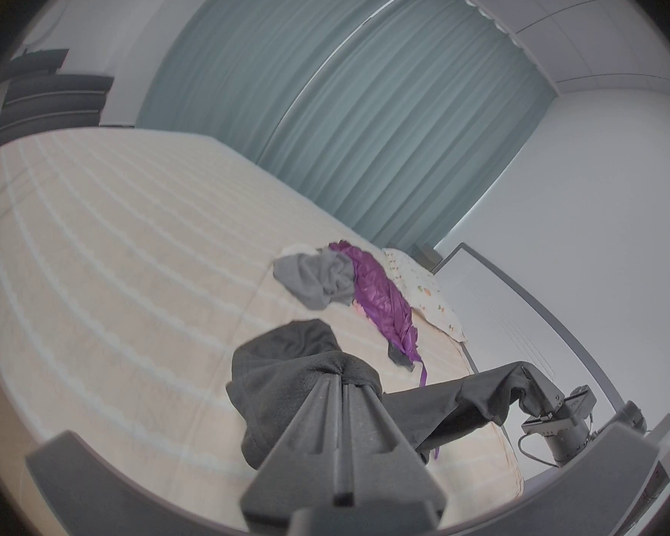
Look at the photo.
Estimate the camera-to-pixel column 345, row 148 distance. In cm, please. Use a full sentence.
The camera sees pixel column 345, row 148 at a depth of 140.3 cm.
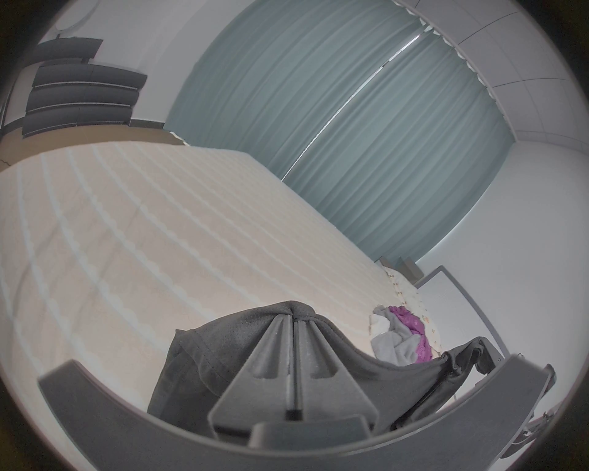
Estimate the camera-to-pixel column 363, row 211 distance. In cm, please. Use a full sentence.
The camera sees pixel column 363, row 211 at a depth of 143.6 cm.
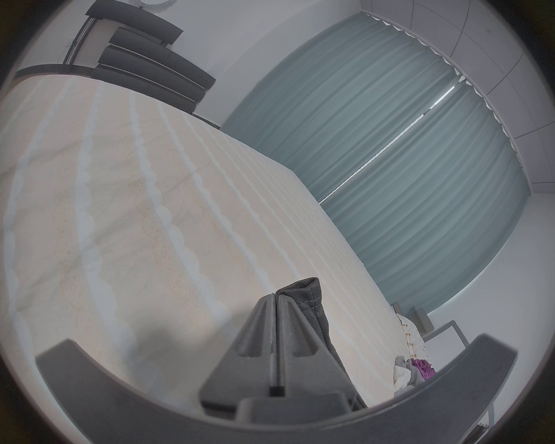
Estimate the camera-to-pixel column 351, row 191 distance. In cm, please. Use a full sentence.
The camera sees pixel column 351, row 191 at a depth of 126.0 cm.
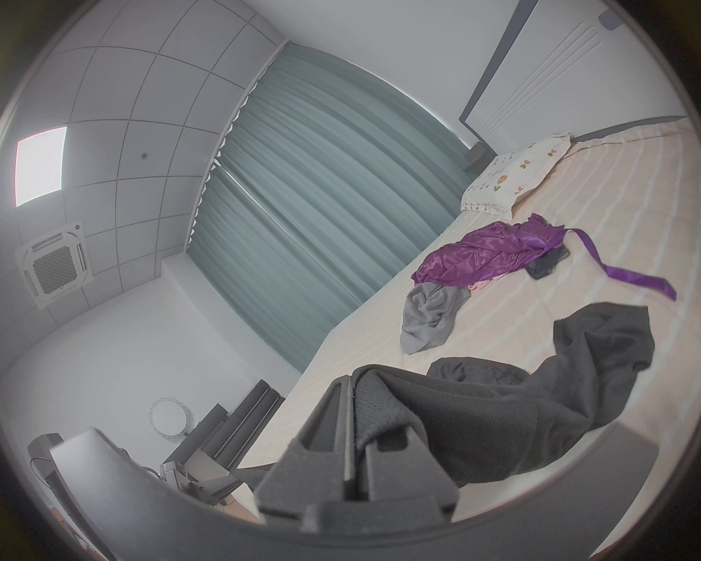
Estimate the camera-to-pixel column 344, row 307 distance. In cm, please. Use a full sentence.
The camera sees pixel column 344, row 307 at a depth of 201.4 cm.
